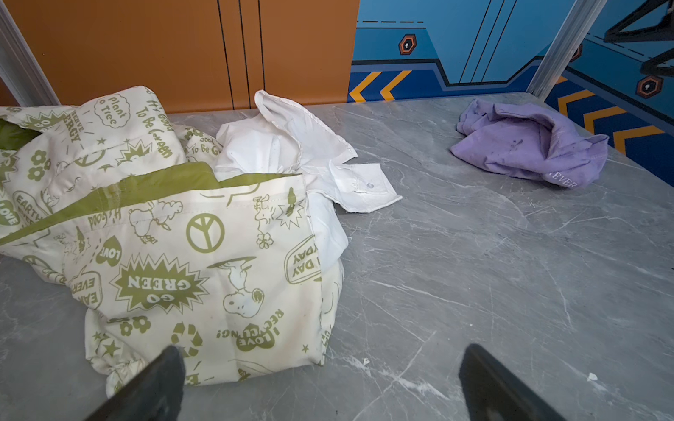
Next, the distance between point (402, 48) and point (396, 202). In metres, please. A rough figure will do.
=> Straight line: 0.40 metres.
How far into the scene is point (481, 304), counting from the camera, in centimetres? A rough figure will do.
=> Maybe 37 centimetres.
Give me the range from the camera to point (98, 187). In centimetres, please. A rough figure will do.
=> Approximately 29 centimetres.
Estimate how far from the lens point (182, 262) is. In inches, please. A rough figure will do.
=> Roughly 9 inches.
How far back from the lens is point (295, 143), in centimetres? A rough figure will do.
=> About 48 centimetres from the camera.
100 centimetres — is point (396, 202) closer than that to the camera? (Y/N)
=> Y
